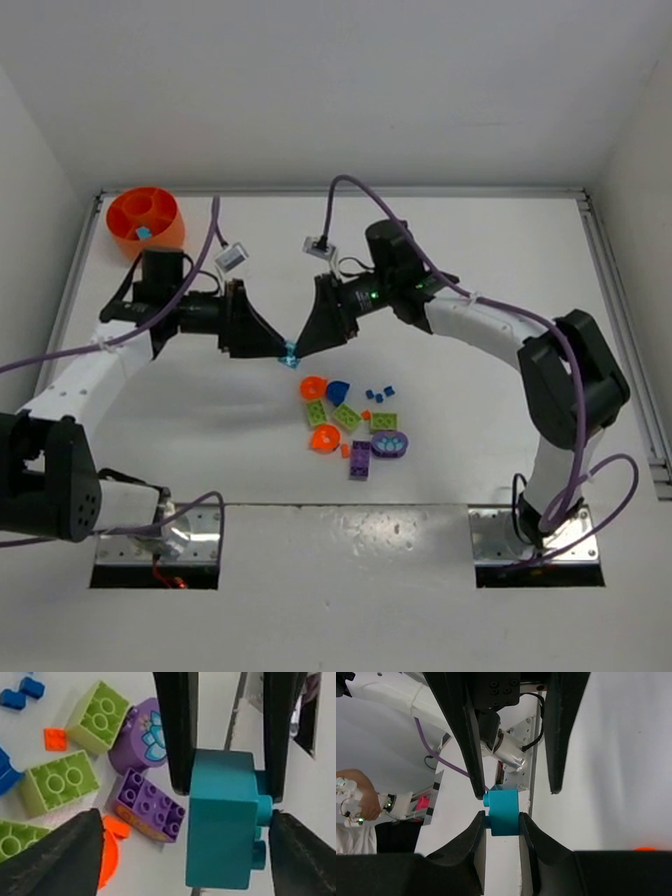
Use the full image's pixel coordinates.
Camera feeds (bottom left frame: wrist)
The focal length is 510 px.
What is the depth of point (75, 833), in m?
0.125
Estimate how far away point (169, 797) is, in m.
0.406
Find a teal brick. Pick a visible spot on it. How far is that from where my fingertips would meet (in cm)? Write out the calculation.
Where the fingertips would meet: at (183, 825), depth ~ 14.9 cm
Teal brick: at (221, 820), depth ~ 14.1 cm
Ahead = object depth - fingertip depth = 14.1 - 14.9 = -0.8 cm
Right of the fingertips ~ 1.1 cm
Down from the fingertips ~ -0.2 cm
Distance = sqrt(ahead**2 + right**2 + down**2) = sqrt((-0.8)**2 + 1.1**2 + (-0.2)**2) = 1.4 cm
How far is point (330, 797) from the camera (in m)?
0.615
